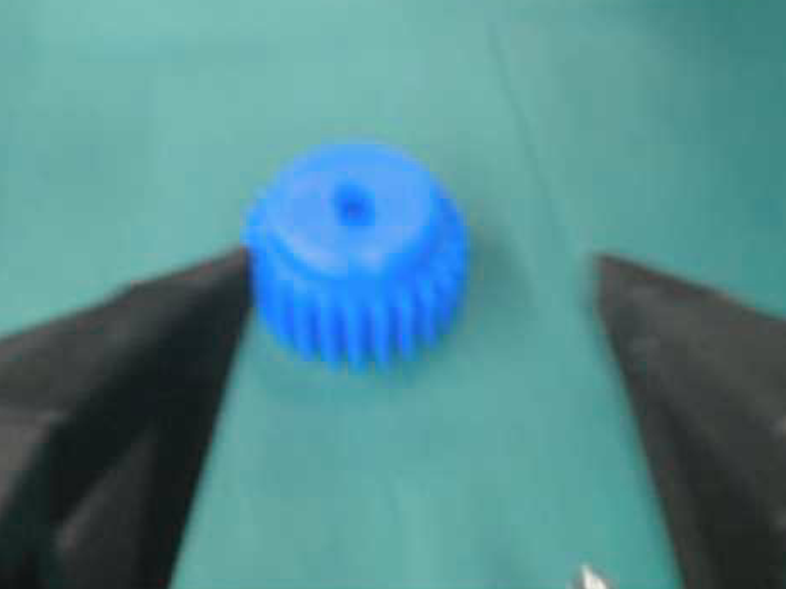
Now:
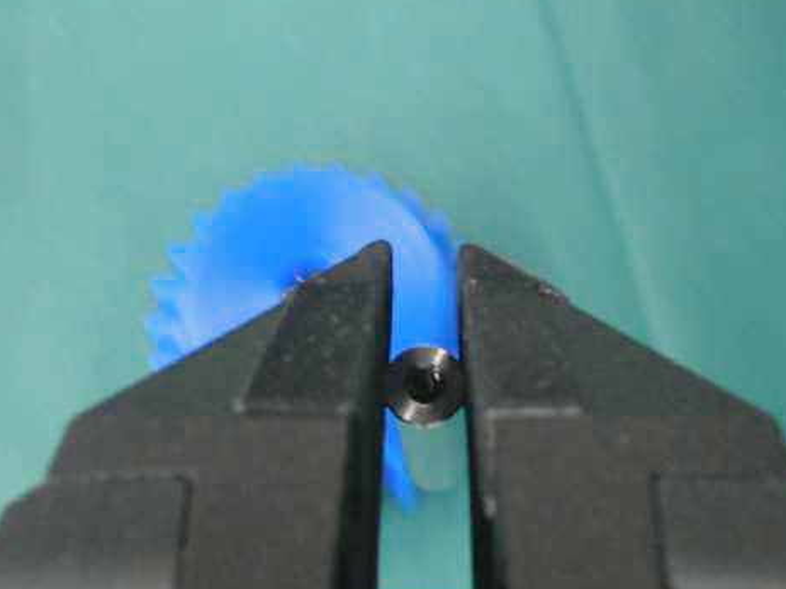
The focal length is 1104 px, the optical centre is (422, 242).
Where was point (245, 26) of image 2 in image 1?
[301, 95]
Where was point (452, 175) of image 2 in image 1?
[442, 180]
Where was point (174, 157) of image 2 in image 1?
[252, 169]
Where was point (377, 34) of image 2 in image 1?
[391, 101]
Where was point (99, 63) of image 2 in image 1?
[201, 116]
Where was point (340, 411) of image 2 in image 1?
on the gripper
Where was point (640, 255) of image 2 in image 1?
[571, 226]
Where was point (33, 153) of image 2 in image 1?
[156, 167]
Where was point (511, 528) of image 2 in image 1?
on the gripper
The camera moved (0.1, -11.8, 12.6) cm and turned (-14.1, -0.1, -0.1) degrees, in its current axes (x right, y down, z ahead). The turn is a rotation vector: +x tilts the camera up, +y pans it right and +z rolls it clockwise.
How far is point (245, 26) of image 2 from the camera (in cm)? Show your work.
In image 1: (301, 95)
Lens distortion: small
Corrected for the turn = (301, 95) rotated by (14.1, 0.1, 0.1) degrees = (295, -197)
Disparity in y = -197 - 26 = -223 px
Pixels from centre = -197 - 242 = -439 px
Depth = (focal length * move down - pixels from centre * move ahead) / disparity = (1104 * (-11.8) - (-439) * 12.6) / (-223) = (-13027.2 - (-5531.4)) / (-223) = -7495.8 / (-223) = 33.6 cm
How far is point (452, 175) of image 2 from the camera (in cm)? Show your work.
In image 1: (442, 180)
Lens distortion: small
Corrected for the turn = (442, 180) rotated by (14.1, 0.1, 0.1) degrees = (445, -102)
Disparity in y = -102 - 175 = -277 px
Pixels from centre = -102 - 242 = -344 px
Depth = (focal length * move down - pixels from centre * move ahead) / disparity = (1104 * (-11.8) - (-344) * 12.6) / (-277) = (-13027.2 - (-4334.4)) / (-277) = -8692.8 / (-277) = 31.4 cm
